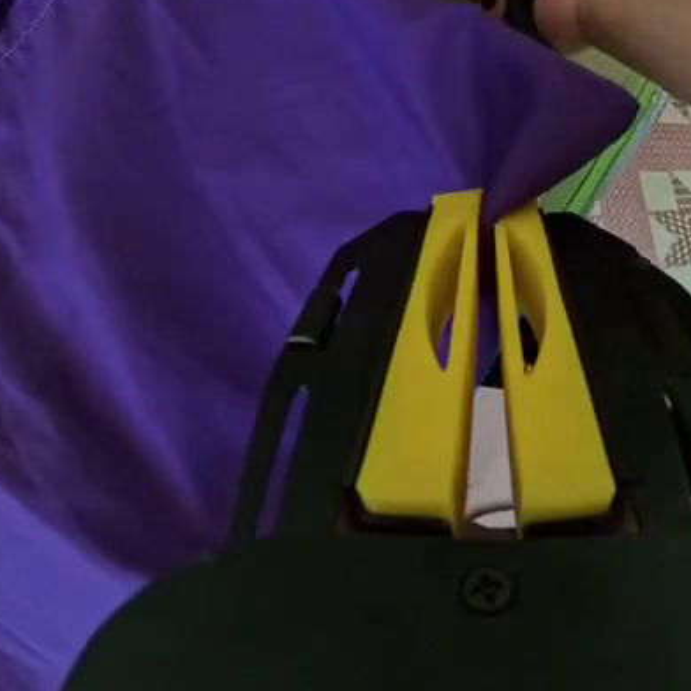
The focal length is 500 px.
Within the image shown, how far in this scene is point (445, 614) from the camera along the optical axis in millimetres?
55

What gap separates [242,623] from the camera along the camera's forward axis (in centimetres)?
5.9

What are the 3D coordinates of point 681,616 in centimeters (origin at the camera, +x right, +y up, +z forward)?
(3.5, -3.5, 4.6)

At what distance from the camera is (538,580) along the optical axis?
0.054 meters

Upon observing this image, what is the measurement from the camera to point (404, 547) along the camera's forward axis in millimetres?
61

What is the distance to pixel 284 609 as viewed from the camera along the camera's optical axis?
5.9 centimetres

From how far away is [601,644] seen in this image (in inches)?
1.87

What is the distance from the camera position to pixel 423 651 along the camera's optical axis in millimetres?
53

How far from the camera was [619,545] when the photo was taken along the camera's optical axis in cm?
5.4

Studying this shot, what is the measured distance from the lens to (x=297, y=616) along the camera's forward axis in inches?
2.30

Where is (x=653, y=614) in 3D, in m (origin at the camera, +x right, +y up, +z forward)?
(0.032, -0.034, 0.047)

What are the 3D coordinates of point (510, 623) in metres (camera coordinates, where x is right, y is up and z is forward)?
(0.016, -0.033, 0.052)
